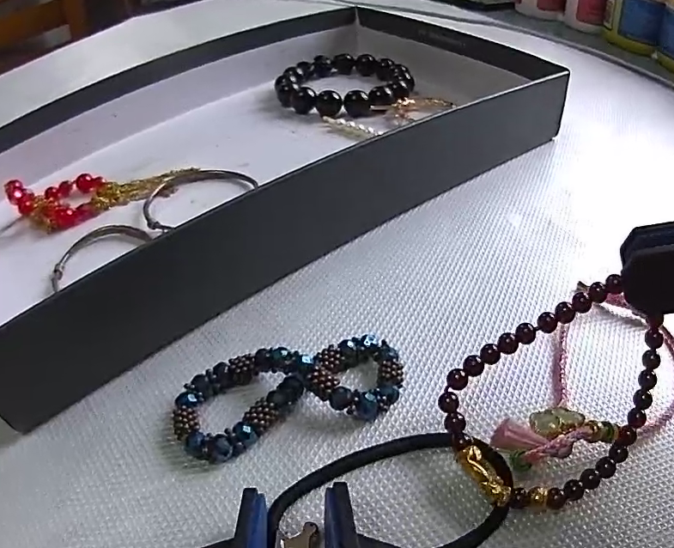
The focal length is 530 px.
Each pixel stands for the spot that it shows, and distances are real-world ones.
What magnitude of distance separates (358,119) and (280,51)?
0.09 metres

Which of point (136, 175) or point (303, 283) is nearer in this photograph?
point (303, 283)

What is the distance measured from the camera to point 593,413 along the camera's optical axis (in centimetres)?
14.3

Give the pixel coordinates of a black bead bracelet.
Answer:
(346, 82)

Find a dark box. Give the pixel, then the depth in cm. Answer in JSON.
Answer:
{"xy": [262, 236], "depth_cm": 16.8}

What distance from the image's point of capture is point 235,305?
0.586ft

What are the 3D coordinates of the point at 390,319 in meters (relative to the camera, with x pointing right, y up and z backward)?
(0.017, -0.015, -0.172)

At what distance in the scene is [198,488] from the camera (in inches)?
5.03

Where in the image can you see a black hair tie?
(385,494)

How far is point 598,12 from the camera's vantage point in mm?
456

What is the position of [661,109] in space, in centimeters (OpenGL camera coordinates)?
(24.4, 13.6, -33.4)

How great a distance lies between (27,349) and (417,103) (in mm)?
236

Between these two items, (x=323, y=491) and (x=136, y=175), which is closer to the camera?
(x=323, y=491)

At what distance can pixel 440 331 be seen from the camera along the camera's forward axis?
16.8 cm

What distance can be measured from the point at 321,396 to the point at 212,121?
202 mm

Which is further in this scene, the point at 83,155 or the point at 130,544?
the point at 83,155

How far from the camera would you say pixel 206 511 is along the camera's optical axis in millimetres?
123

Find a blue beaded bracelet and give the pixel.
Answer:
(288,391)

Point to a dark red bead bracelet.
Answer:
(549, 400)

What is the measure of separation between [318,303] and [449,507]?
0.08m

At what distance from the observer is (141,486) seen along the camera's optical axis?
12.8 cm

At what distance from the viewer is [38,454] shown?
135 millimetres
